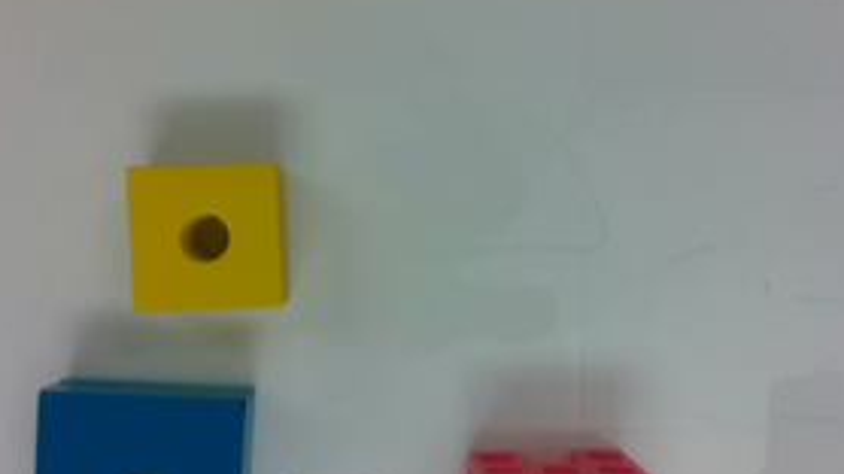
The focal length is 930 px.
Does the yellow block at (204, 220) have a width larger than 8.7 centimeters?
Answer:
no
